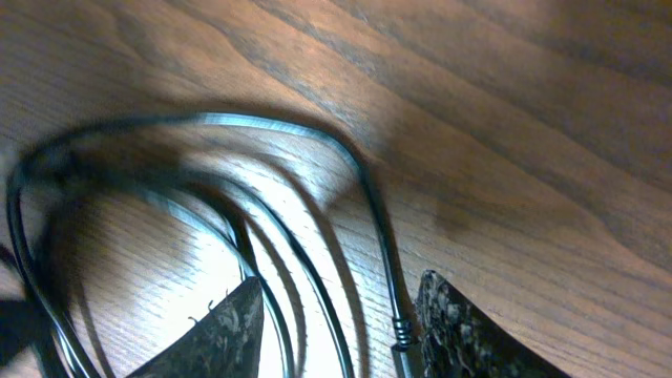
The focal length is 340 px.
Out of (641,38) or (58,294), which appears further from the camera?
(58,294)

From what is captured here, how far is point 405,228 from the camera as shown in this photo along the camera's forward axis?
118mm

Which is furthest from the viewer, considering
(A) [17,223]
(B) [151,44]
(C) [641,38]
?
(A) [17,223]

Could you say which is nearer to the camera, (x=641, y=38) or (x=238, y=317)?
(x=238, y=317)

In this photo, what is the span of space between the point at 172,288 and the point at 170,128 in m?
0.07

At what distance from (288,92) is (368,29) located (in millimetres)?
33

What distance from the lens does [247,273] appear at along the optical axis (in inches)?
5.16

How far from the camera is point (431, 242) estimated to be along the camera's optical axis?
11.7 cm

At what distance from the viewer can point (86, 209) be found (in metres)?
0.14

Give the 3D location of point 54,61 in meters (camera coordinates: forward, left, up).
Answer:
(0.128, 0.106, 0.048)

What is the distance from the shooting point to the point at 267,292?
0.434ft

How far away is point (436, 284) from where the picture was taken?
0.271ft

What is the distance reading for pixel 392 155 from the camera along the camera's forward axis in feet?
0.37

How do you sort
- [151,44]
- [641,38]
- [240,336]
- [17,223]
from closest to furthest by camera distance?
[240,336]
[641,38]
[151,44]
[17,223]

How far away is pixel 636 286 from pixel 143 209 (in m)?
0.18

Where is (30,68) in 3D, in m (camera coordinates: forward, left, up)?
(0.130, 0.116, 0.046)

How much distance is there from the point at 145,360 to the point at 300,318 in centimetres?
7.5

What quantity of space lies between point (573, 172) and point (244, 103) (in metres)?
0.11

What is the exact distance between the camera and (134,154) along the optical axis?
0.426 ft

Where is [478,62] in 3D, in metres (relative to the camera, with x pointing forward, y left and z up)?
(0.104, -0.045, 0.039)

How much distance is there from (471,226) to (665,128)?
0.201 feet

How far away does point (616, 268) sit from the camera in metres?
0.11
